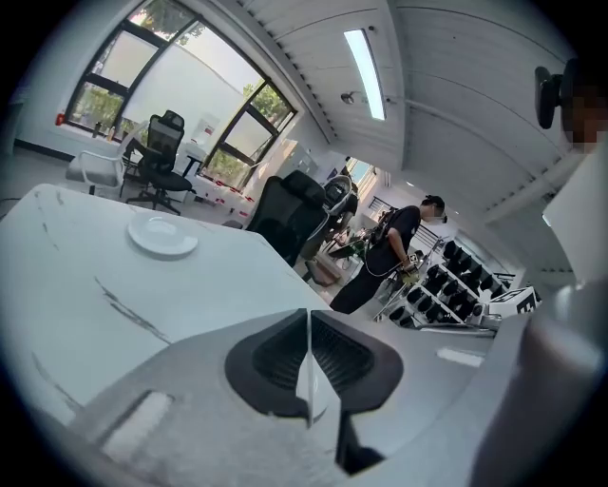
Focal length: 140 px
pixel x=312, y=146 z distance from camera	3.143 m.
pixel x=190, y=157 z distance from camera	1.296 m.
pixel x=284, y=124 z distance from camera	2.607 m.
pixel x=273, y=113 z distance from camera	2.335 m.
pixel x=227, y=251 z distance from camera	0.343 m.
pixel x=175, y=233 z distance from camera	0.255 m.
